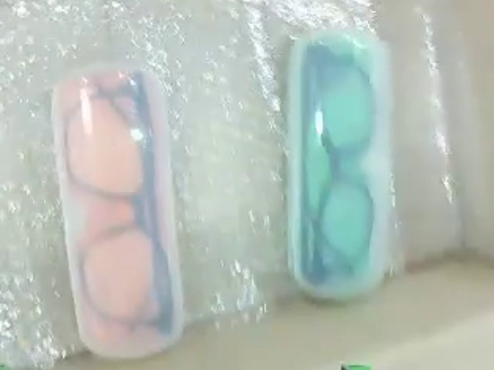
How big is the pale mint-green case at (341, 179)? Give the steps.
True span ≈ 15.1 cm
Edge pixels: (335, 31), (346, 297)
Span in pixels = √((346 − 335)² + (297 − 31)²) = 266 px
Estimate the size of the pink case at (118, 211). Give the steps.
True span ≈ 16.0 cm
Edge pixels: (105, 66), (131, 356)
Span in pixels = √((131 − 105)² + (356 − 66)²) = 291 px
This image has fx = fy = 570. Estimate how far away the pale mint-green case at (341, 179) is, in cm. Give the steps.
Depth = focal length × true span / span in pixels = 570 × 15.1 / 266 = 32.4 cm
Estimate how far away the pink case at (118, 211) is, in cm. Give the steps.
Depth = focal length × true span / span in pixels = 570 × 16.0 / 291 = 31.3 cm
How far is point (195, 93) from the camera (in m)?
0.32
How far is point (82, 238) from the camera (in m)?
0.31
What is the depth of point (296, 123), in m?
0.31
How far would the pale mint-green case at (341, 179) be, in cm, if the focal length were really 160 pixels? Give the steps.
Depth = focal length × true span / span in pixels = 160 × 15.1 / 266 = 9.1 cm
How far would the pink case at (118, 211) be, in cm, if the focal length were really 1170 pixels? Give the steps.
Depth = focal length × true span / span in pixels = 1170 × 16.0 / 291 = 64.3 cm
